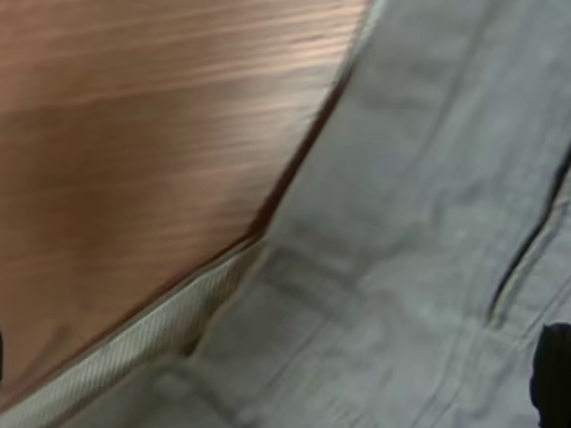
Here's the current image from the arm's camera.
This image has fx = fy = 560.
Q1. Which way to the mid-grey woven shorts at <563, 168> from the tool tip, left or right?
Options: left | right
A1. right

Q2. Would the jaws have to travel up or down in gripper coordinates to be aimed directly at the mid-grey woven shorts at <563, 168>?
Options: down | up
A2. down

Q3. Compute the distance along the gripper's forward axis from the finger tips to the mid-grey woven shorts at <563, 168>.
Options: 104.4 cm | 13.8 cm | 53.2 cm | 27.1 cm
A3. 13.8 cm

